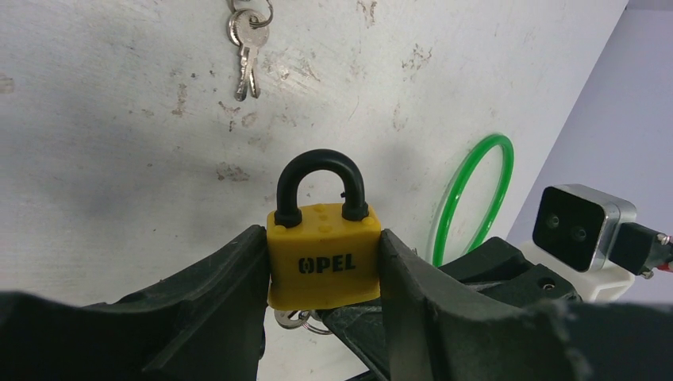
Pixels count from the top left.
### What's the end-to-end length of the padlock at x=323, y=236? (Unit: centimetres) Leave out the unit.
6.3

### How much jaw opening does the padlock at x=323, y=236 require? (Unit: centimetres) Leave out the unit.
4.3

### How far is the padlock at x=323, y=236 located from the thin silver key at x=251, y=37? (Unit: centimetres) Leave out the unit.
11.1

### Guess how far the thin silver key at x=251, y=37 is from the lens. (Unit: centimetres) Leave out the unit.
17.1

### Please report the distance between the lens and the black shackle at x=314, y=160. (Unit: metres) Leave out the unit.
0.125

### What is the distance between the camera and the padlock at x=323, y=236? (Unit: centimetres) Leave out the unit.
12.7

